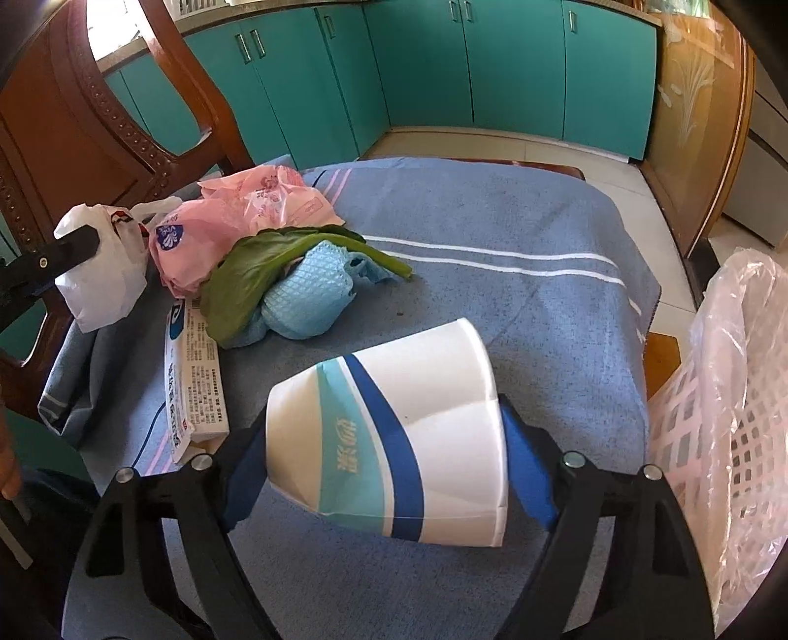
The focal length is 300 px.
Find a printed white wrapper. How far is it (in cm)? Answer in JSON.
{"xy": [195, 384], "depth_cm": 13.6}
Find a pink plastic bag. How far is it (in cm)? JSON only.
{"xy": [242, 222], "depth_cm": 17.7}
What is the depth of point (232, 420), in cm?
15.1
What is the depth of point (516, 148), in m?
1.06
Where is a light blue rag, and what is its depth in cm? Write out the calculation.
Pixel: (311, 305)
Endpoints: (282, 280), (325, 332)
Apparent span = sqrt((325 - 282)**2 + (332 - 280)**2) = 67 px
Actual span ~ 3.4 cm
Distance = focal length * actual span / apparent span = 300 * 3.4 / 67 = 15.2 cm
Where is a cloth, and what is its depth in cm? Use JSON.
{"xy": [517, 222], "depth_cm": 18.4}
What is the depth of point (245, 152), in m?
0.31
